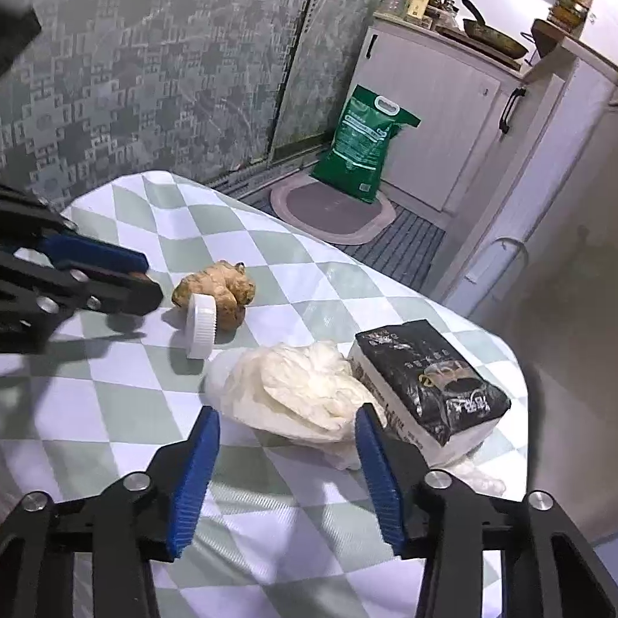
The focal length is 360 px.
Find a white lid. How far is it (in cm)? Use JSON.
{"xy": [201, 325], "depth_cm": 15.4}
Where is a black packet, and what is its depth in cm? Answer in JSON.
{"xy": [428, 381], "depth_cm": 15.0}
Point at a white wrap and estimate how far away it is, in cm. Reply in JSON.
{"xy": [299, 387], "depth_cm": 13.2}
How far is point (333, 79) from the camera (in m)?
1.163
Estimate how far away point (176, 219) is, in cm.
23.3
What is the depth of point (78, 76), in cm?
39.3
